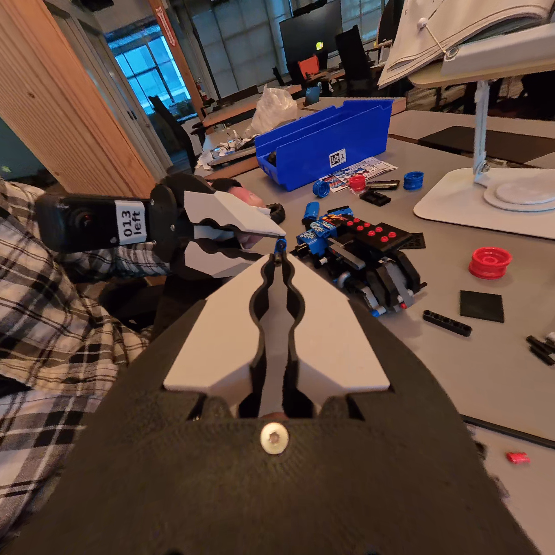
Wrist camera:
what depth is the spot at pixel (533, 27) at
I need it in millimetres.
~214 millimetres
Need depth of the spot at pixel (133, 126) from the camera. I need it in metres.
~4.498 metres
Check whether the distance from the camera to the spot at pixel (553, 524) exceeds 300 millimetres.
no
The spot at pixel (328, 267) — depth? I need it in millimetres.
~299 millimetres
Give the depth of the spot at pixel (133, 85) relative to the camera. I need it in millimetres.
~4948 millimetres
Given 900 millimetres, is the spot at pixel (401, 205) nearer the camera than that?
yes
